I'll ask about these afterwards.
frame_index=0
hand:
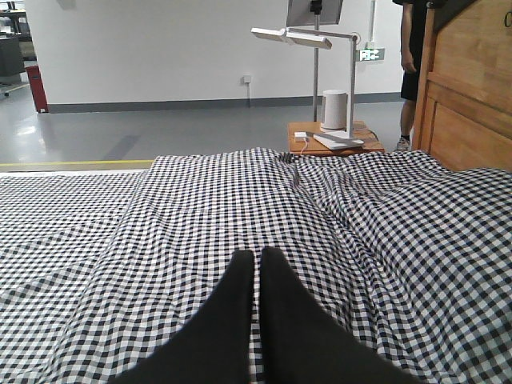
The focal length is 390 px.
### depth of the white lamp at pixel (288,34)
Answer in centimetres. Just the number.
144.6

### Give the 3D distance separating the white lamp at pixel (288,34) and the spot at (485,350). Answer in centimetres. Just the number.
119.9

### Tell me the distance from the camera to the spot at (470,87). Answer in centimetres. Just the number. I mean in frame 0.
113.6

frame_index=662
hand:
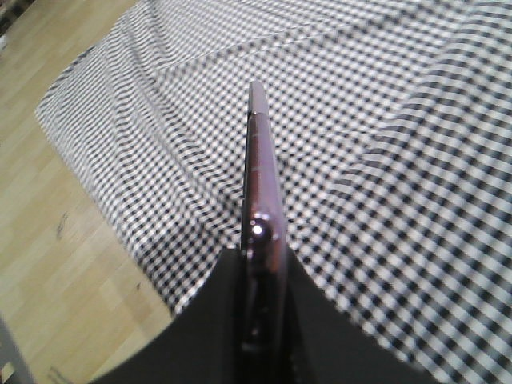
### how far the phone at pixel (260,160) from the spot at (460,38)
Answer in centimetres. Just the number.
55.7

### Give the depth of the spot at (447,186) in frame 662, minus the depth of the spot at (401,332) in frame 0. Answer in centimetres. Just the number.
-19.4

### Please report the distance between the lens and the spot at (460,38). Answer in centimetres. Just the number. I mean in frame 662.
56.5

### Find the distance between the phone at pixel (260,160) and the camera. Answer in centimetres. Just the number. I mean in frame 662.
13.2

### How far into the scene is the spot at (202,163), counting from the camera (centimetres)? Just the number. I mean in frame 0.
134.6

